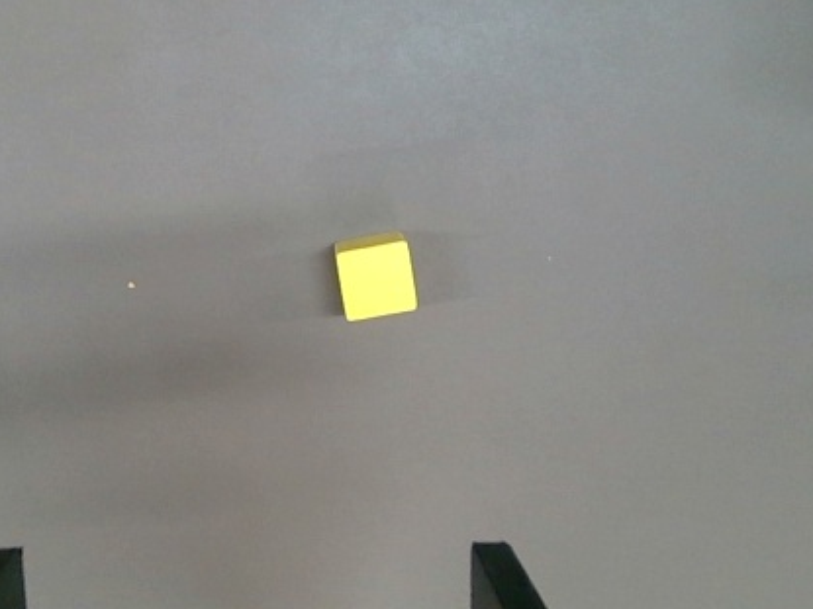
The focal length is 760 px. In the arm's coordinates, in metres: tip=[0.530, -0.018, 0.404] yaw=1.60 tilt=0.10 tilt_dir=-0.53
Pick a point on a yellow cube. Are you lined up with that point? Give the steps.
Yellow cube: pixel (375, 265)
Where the gripper would land: (308, 251)
Gap right in the image ~ 0.048 m
Gap up in the image ~ -0.005 m
Image right, in the arm's axes = (cos(yaw), sin(yaw)) = (cos(1.60), sin(1.60)) = (-0.029, 1.000)
Image up, in the arm's axes = (-sin(yaw), cos(yaw)) = (-1.000, -0.029)
Move = gap right * image right + gap up * image up = 0.048 * (-0.029, 1.000) + (-0.005) * (-1.000, -0.029) = (0.004, 0.048) m
New position = tip + move = (0.530, -0.018) + (0.004, 0.048) = (0.534, 0.030) m
Distance to move = sqrt(0.004**2 + 0.048**2) = 0.048 m
Lined up (within 0.02 m)? 0.048 >= 0.02, so no
